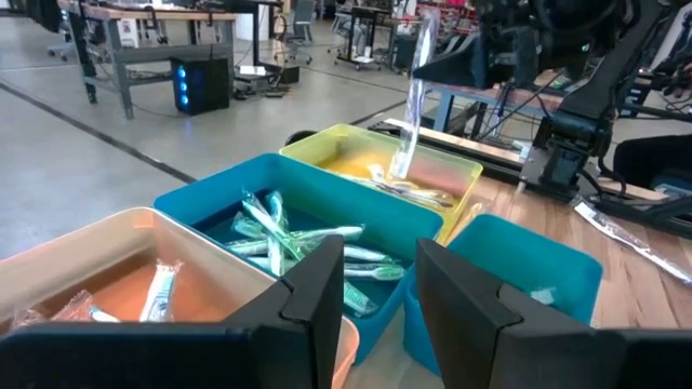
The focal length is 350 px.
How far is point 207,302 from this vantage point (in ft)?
1.06

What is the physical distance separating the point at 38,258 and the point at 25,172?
2.56 m

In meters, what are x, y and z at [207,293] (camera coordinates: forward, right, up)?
(0.322, -0.130, -0.089)

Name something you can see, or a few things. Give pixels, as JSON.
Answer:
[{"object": "toothbrush", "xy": [411, 108]}]

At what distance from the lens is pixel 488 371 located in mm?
62

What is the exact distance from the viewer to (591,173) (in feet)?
2.07

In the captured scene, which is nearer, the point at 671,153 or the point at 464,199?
the point at 464,199

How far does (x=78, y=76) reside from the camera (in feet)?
12.97

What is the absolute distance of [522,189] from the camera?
0.61 m

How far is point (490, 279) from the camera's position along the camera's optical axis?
7.5 cm

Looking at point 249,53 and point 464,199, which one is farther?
point 249,53

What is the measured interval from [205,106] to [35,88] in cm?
178.9

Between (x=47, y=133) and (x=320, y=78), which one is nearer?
(x=47, y=133)

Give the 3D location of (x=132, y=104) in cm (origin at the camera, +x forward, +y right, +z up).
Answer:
(317.4, -197.2, 85.1)

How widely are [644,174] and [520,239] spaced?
1.91 meters

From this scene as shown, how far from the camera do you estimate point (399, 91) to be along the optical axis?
487.0 centimetres

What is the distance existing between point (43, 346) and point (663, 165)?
2282 mm

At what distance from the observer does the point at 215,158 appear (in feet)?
8.40
